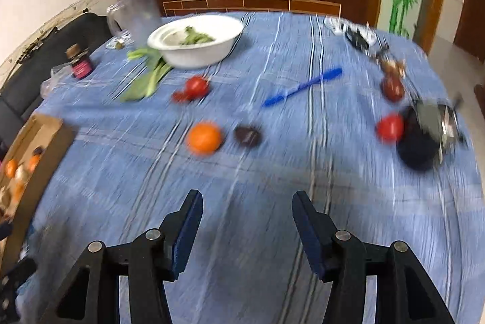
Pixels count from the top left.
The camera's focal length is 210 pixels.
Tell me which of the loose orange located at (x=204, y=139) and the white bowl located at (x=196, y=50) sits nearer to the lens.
the loose orange
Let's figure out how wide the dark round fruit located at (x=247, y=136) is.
0.027m
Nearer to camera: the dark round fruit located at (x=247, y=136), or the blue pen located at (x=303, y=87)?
the dark round fruit
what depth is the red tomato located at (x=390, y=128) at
0.173m
